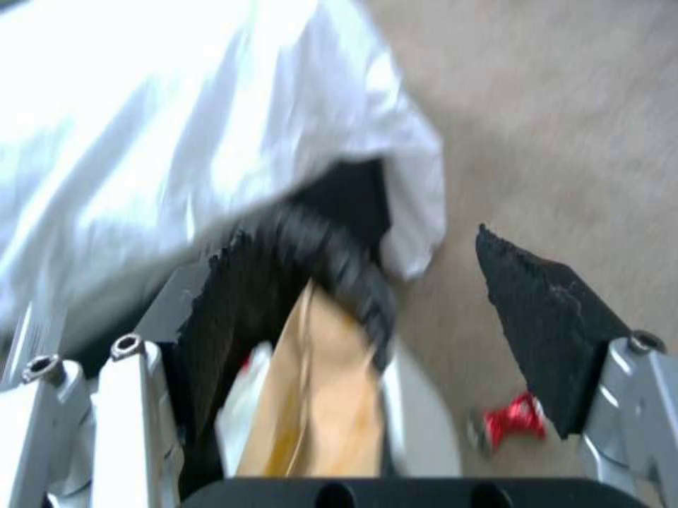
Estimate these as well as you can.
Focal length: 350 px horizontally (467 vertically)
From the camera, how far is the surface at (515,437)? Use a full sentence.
From the lens, the surface at (515,437) is about 53.3 cm away.

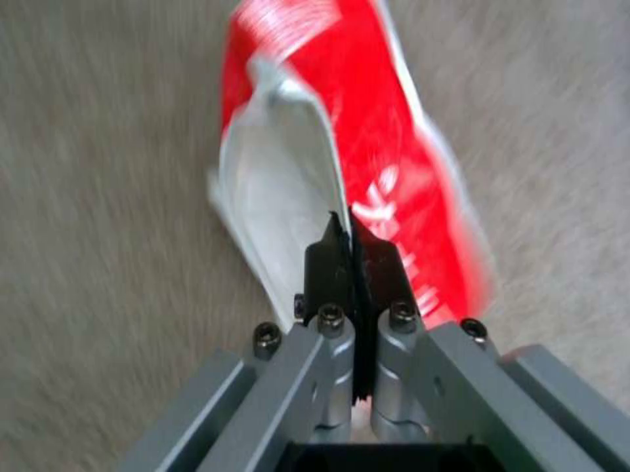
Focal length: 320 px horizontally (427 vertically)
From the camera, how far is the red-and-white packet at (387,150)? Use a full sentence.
From the lens, the red-and-white packet at (387,150) is about 17.7 cm away.

